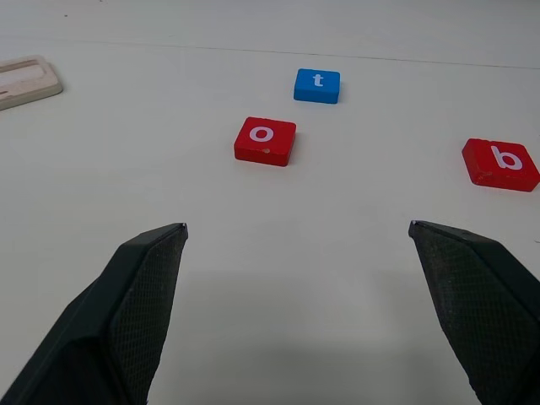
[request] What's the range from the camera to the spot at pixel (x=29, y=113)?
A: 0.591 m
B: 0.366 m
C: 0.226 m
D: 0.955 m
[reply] C
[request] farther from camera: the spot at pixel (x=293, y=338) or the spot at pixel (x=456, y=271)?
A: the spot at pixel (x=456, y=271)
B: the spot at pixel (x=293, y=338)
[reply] B
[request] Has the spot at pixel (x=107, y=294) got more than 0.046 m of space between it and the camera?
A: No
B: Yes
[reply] B
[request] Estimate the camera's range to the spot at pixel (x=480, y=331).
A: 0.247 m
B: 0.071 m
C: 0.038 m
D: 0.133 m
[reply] B
